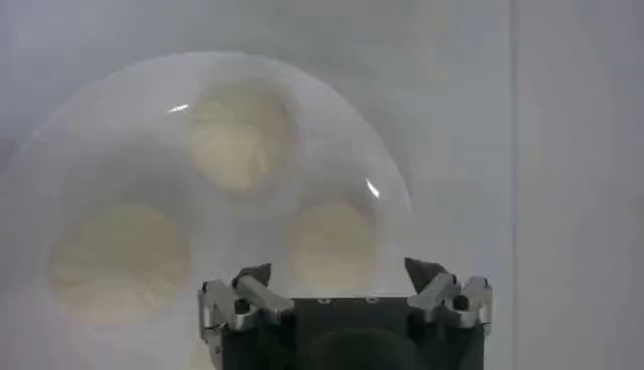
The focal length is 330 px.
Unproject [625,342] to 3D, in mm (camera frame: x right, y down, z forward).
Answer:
(378, 190, 418)

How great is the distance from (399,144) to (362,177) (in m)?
0.061

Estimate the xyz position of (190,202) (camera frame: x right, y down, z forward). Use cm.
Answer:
(-10.6, 0.9, 26.1)

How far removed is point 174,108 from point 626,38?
596 millimetres

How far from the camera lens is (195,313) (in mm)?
260

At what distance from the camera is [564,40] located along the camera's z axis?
0.418 meters

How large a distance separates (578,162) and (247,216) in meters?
0.410

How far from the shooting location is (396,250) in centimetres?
31.7

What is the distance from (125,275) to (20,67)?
0.161 metres

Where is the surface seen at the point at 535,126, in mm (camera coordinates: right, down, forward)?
(250, -78, 394)

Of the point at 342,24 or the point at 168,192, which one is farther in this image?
the point at 342,24

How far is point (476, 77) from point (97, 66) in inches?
14.33

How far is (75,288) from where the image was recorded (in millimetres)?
230

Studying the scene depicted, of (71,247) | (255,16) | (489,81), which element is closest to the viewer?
(71,247)

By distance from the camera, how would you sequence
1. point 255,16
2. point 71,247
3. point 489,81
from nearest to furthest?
point 71,247, point 255,16, point 489,81

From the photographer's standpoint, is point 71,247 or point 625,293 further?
point 625,293

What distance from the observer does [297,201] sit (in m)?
0.291

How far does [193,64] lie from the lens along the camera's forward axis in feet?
0.834

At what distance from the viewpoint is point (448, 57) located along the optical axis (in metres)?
0.361

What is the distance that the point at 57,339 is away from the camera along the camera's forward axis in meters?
0.223

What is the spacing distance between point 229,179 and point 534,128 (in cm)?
35.5

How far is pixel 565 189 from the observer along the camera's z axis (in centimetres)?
40.2

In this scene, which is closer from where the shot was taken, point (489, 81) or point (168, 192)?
point (168, 192)
